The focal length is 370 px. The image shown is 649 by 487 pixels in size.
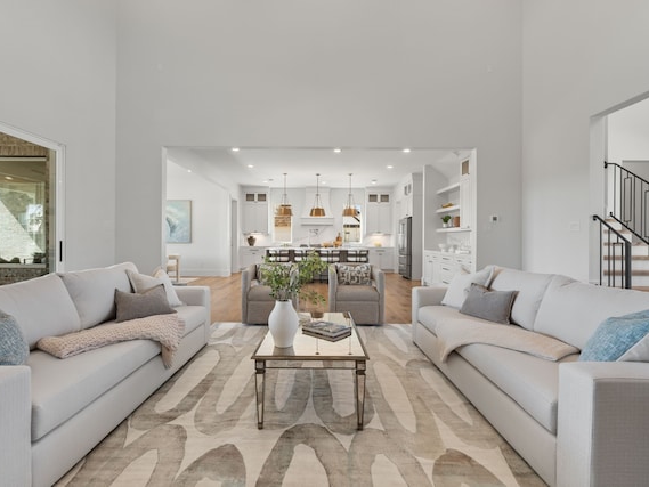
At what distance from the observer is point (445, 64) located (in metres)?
5.24

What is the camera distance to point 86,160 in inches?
178

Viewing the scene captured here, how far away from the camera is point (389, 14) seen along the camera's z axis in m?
5.20

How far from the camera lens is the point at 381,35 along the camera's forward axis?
5199mm

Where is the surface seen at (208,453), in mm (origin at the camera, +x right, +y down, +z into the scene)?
(-639, 1149, 1991)

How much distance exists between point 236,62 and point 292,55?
794 millimetres

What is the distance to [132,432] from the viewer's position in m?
2.18

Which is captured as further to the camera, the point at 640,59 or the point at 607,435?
the point at 640,59

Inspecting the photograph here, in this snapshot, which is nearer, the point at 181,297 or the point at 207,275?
the point at 181,297

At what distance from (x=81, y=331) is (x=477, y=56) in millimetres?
5777

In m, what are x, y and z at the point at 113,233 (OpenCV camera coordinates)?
(-2.98, -0.15, 5.08)

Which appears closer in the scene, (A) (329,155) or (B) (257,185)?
(A) (329,155)

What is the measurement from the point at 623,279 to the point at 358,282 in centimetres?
311

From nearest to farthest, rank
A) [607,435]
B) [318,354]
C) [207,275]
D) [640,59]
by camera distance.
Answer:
[607,435] < [318,354] < [640,59] < [207,275]

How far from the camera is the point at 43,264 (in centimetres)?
394

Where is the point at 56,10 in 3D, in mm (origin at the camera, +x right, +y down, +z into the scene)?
(-2930, -2542, 3925)

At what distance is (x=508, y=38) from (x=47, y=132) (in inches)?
236

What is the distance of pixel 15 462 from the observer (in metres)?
1.46

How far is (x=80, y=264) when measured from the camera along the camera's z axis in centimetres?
442

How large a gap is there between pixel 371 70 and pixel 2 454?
212 inches

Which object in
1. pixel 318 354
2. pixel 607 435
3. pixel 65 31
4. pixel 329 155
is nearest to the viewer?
pixel 607 435

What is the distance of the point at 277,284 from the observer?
276 cm

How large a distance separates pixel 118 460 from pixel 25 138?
342 cm
